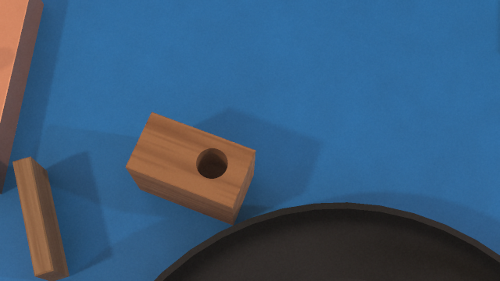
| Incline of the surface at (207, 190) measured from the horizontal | 0° |
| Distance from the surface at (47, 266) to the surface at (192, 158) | 94 mm |
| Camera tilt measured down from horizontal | 71° |
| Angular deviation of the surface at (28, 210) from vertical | 90° |
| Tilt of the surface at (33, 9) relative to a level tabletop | 90° |
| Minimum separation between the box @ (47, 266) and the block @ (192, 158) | 51 mm |
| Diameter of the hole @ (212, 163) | 17 mm |
